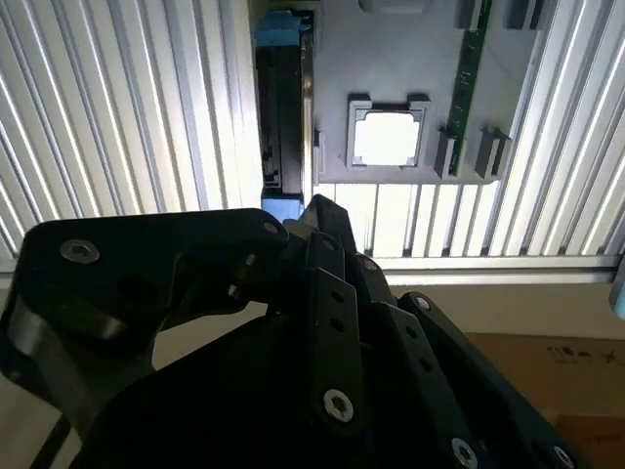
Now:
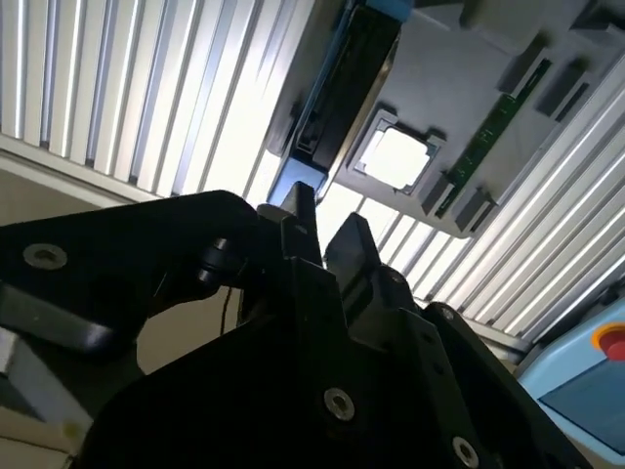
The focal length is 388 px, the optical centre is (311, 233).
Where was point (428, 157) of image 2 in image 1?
[418, 123]
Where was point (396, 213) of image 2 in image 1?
[415, 186]
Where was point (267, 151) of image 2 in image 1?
hidden
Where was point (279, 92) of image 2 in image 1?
[257, 126]
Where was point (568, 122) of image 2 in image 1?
[550, 23]
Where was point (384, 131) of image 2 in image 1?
[364, 119]
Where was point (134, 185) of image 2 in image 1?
hidden
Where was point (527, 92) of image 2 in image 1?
[485, 19]
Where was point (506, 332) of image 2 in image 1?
[584, 254]
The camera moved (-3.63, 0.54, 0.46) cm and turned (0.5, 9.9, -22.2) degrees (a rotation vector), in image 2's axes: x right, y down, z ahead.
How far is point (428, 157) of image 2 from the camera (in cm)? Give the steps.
Match in image 1: (418, 123)
Lens distortion: small
Without the rotation = (418, 123) rotated by (-0.5, -9.9, 22.2) degrees = (381, 165)
Parallax in x = 381 - 428 = -47 px
Pixels from centre = 381 - 311 = 70 px
Depth = (focal length * move right - pixels from centre * move ahead) / parallax = (388 * (-3.63) - 70 * 0.46) / (-47) = (-1408.44 - 32.2) / (-47) = -1440.64 / (-47) = 30.7 cm
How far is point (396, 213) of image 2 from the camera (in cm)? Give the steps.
Match in image 1: (415, 186)
Lens distortion: small
Without the rotation = (415, 186) rotated by (-0.5, -9.9, 22.2) degrees = (356, 220)
Parallax in x = 356 - 396 = -40 px
Pixels from centre = 356 - 311 = 45 px
Depth = (focal length * move right - pixels from centre * move ahead) / parallax = (388 * (-3.63) - 45 * 0.46) / (-40) = (-1408.44 - 20.7) / (-40) = -1429.14 / (-40) = 35.7 cm
